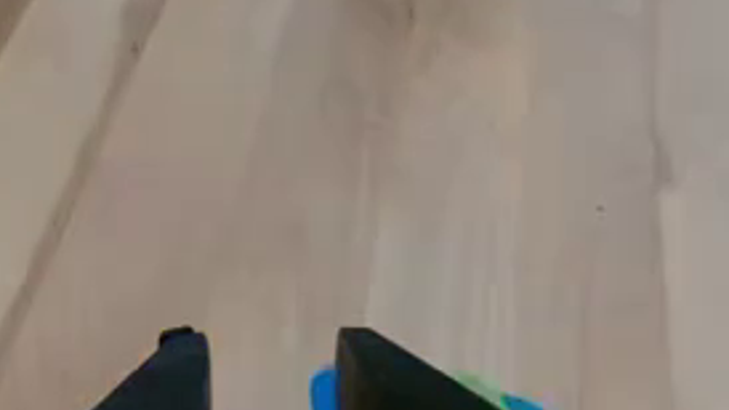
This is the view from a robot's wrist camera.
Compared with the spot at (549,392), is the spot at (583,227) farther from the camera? yes
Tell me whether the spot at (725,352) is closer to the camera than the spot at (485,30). yes
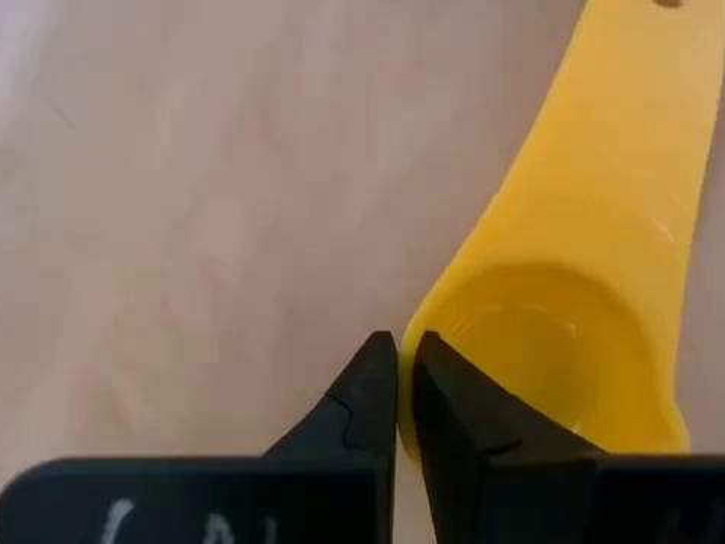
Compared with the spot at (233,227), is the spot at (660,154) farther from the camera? no
